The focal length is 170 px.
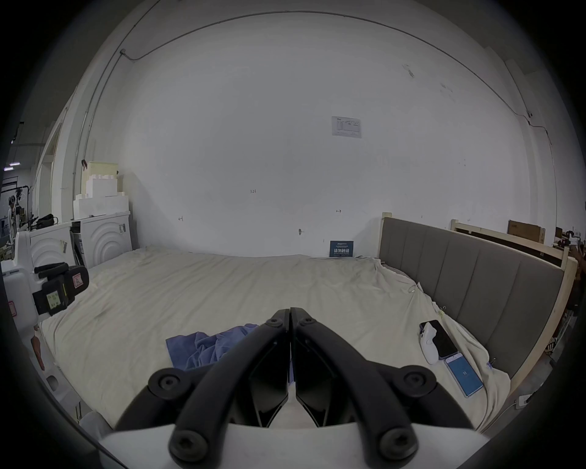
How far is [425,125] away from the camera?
39.76 inches

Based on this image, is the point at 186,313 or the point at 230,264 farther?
the point at 230,264

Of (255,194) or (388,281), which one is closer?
(388,281)

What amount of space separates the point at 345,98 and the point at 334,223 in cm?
98.8

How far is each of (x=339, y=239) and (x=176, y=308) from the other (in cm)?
107.2

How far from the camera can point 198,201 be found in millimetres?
1206

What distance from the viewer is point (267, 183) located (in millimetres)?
1168

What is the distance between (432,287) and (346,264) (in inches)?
21.05

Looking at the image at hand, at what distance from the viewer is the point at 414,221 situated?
117.5 cm

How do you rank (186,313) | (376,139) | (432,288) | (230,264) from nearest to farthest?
(186,313) < (432,288) < (230,264) < (376,139)

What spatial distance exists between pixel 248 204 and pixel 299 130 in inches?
25.31

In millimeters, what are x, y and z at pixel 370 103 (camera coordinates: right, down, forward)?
(598, -1022, 1014)

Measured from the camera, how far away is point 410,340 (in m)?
0.371

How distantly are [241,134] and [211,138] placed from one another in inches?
9.81

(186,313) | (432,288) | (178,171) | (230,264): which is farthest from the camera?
(178,171)

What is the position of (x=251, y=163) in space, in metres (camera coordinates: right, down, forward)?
(-0.294, -0.508, 1.144)

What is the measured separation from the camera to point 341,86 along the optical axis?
3.264ft

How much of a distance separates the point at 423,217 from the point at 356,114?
3.171ft

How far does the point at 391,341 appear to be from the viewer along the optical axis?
15.05 inches

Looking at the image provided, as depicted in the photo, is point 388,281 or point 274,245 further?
point 274,245

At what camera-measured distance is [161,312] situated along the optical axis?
464 millimetres

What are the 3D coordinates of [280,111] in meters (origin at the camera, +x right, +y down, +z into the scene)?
(-0.091, -0.902, 1.062)

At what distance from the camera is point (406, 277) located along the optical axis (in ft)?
2.271
